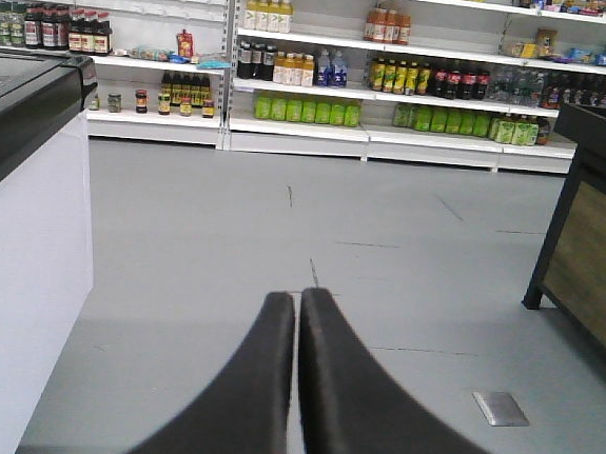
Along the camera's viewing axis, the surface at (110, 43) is 2.96 m out.
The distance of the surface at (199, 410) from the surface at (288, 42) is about 3.35 m.
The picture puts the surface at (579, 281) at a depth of 1.71 m.
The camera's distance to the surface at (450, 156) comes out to 3.35 m.
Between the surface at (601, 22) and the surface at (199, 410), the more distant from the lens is the surface at (601, 22).
